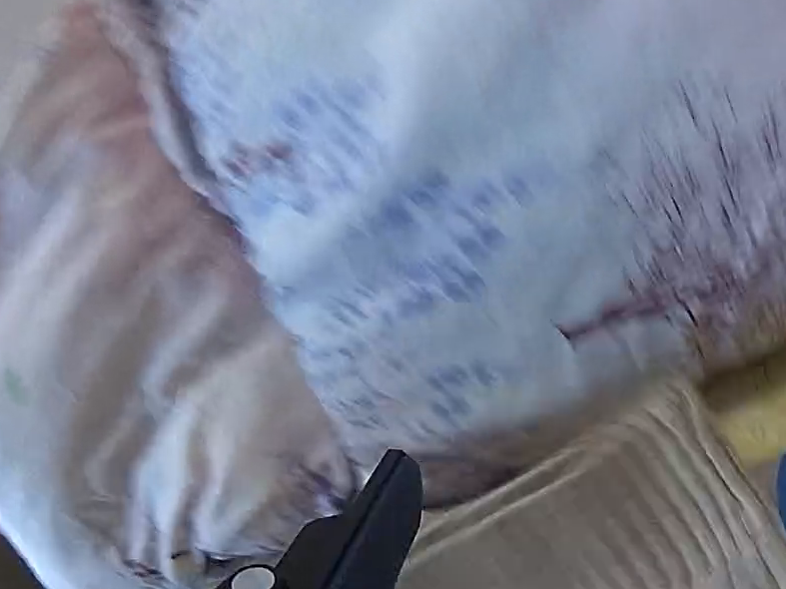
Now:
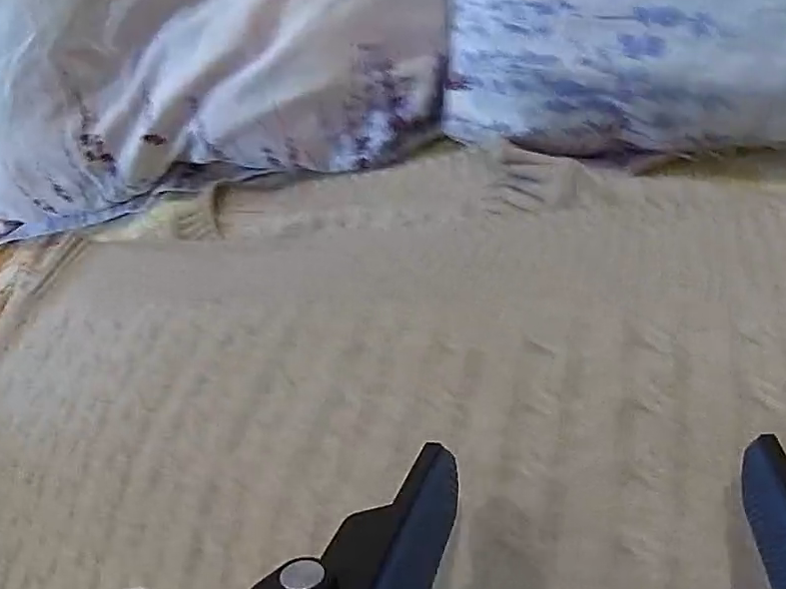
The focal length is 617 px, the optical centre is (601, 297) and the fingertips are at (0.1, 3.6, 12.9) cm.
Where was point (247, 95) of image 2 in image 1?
[220, 515]
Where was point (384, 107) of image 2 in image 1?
[321, 492]
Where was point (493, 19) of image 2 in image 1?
[341, 418]
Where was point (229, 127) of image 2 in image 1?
[222, 540]
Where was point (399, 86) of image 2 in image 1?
[322, 473]
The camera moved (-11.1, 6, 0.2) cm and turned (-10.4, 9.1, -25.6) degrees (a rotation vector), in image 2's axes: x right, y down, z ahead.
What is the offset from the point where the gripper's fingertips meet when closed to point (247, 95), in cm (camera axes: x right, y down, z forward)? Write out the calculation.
Same point in image 1: (220, 515)
Lens distortion: too large to triangulate
Depth: about 25.5 cm
Right of the camera: about -17.4 cm
Down from the camera: about -9.9 cm
From the fingertips = (right, down, depth) - fingertips = (-17.4, -9.9, 25.5) - (0.1, 3.6, 12.9) = (-17.5, -13.5, 12.6) cm
If I closed now, would that point be between the fingertips? no
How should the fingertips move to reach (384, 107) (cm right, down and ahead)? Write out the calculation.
Same point in image 1: (321, 492)
Lens distortion: too large to triangulate
Depth: about 27.2 cm
Right of the camera: about -10.4 cm
Down from the camera: about -9.1 cm
From the fingertips = (right, down, depth) - fingertips = (-10.4, -9.1, 27.2) - (0.1, 3.6, 12.9) = (-10.5, -12.7, 14.3) cm
If I closed now, would that point be between the fingertips? no
